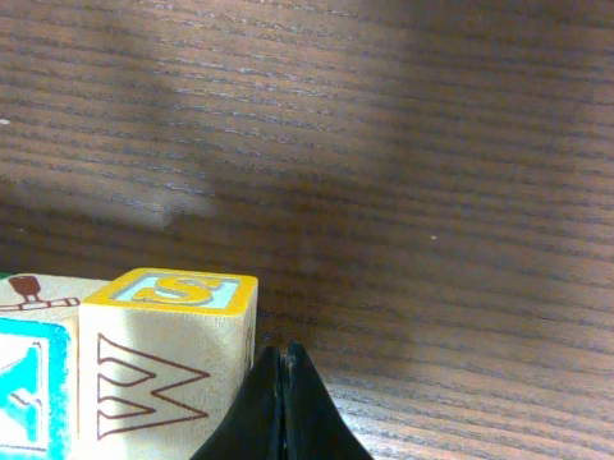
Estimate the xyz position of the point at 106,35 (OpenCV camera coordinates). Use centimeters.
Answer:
(-4.6, -4.5, 9.2)

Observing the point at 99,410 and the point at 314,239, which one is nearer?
the point at 99,410

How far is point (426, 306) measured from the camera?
0.334ft

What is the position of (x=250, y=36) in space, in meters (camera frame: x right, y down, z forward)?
(-0.013, -0.044, 0.093)

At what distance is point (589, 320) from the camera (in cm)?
10.3

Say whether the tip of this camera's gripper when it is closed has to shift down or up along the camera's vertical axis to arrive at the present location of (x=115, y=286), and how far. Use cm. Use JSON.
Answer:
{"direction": "up", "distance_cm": 2.3}

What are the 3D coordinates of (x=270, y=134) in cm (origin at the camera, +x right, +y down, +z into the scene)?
(-0.9, -2.2, 9.6)

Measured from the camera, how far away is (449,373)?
104 millimetres

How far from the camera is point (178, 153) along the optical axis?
9.6 centimetres

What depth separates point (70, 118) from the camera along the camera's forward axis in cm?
9.4

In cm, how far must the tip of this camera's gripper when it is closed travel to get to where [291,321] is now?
1.4

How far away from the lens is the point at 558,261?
3.99 inches

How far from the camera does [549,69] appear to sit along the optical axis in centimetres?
9.6

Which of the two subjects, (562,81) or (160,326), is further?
(562,81)

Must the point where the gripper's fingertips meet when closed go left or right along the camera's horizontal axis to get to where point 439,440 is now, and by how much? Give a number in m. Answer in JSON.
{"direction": "right", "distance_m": 0.041}

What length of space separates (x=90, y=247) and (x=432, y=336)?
86 mm

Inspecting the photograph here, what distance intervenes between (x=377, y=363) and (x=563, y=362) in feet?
0.14

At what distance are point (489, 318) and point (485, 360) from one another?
11 mm

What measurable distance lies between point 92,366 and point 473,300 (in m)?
0.08

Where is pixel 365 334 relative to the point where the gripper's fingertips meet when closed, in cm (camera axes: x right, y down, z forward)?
(2.2, -0.9, 0.7)

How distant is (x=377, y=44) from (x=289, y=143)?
0.03m

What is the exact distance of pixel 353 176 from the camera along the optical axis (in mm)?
98

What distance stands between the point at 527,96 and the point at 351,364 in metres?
0.07

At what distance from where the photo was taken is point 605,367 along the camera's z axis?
105mm

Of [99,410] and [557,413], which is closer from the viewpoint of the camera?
[99,410]
